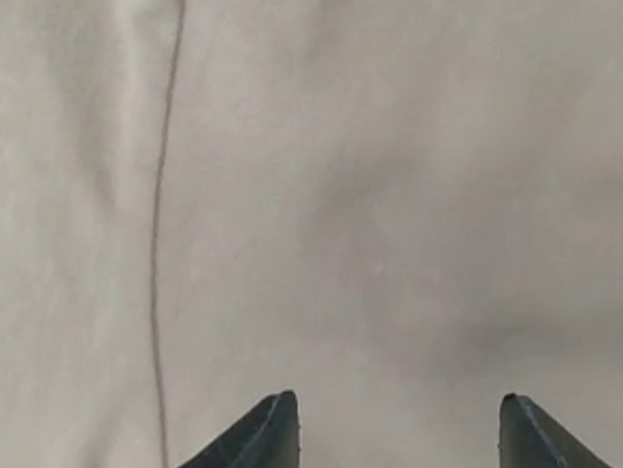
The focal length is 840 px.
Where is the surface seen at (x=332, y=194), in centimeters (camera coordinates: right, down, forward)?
(0.5, -0.9, 19.2)

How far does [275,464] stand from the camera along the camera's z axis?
4.71 inches

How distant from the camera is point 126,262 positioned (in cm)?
21.0

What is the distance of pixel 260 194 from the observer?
0.20 m

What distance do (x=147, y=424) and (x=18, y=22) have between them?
0.10 meters

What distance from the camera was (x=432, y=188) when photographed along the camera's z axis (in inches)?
7.29

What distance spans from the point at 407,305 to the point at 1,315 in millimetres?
106

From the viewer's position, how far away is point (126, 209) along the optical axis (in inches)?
8.14

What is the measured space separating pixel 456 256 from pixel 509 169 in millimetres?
23

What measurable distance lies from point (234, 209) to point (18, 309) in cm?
6.6

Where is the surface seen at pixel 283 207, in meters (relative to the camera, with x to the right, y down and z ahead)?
(-0.006, -0.006, 0.196)

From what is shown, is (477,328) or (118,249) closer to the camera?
(477,328)

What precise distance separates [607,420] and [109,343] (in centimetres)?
12.4

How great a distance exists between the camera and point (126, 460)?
223mm

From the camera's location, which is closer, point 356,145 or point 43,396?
point 356,145

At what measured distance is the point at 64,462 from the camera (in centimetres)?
22.9

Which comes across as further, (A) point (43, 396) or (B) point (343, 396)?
(A) point (43, 396)

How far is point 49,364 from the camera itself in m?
0.22

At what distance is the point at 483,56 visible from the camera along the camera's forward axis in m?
0.18

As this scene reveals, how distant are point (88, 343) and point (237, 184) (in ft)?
0.20

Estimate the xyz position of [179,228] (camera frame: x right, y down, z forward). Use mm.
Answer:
(-31, -1, 204)
